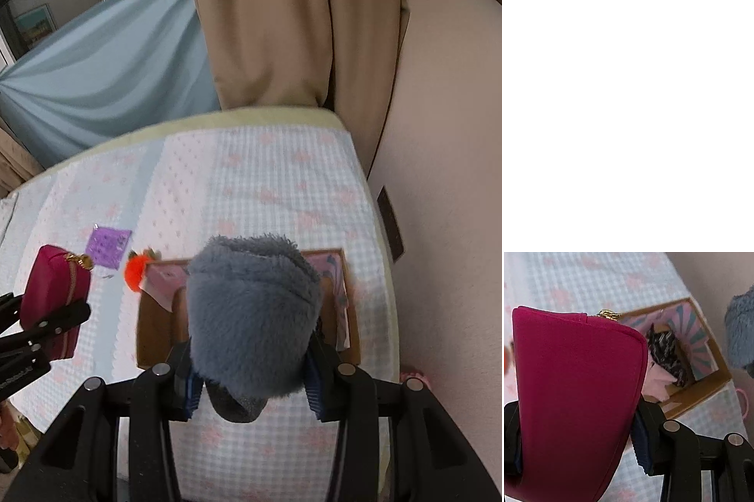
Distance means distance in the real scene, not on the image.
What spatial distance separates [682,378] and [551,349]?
1.181ft

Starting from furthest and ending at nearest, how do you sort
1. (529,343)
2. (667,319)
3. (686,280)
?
(686,280)
(667,319)
(529,343)

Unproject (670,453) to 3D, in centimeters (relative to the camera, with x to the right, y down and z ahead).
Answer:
(1.6, 2.7, 7.6)

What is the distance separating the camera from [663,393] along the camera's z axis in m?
0.378

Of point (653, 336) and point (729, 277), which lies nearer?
point (653, 336)

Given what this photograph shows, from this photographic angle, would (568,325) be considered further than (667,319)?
No

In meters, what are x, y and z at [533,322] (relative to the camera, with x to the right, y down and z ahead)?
(-0.030, -0.017, 0.065)

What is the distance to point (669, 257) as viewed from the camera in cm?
73.9

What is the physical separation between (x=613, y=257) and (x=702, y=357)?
0.296m

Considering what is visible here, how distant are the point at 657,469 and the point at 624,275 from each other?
0.451 meters

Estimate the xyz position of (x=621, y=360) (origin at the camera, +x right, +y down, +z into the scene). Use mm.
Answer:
(-3, -6, 77)

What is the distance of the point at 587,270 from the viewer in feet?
1.377

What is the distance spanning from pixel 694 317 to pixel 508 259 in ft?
1.272

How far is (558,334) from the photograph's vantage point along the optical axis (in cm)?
6.9

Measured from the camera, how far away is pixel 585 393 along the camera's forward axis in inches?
3.04

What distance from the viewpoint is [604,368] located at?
0.076 metres

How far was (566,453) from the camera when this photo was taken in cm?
8.1

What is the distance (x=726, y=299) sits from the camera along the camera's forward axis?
2.018 ft

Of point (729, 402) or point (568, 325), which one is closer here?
point (568, 325)

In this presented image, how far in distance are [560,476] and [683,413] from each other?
0.280 meters

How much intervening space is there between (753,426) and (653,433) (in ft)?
2.315

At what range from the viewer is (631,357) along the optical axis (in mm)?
78

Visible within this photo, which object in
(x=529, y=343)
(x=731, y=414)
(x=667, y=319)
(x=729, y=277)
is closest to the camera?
(x=529, y=343)
